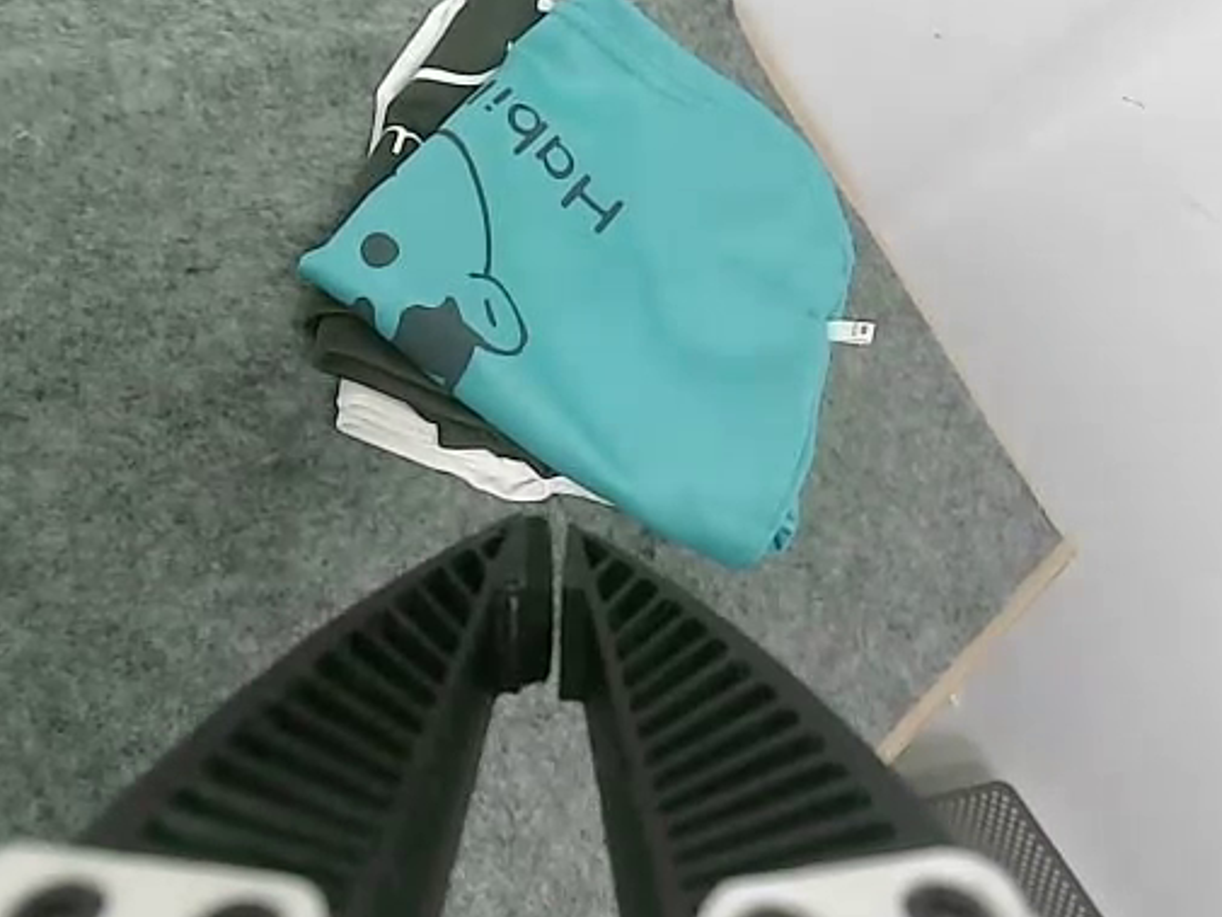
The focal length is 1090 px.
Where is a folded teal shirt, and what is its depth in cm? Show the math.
Position in the image: (601, 284)
Endpoints: (447, 124), (817, 413)
Size in pixels = sqrt((817 - 447)^2 + (413 - 124)^2) = 469 px
Real size ≈ 13.9 cm
Depth = focal length * real size / size in pixels = 1090 * 13.9 / 469 = 32.3 cm
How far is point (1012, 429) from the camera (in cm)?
53.2
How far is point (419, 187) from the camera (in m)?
0.303
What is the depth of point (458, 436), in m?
0.313
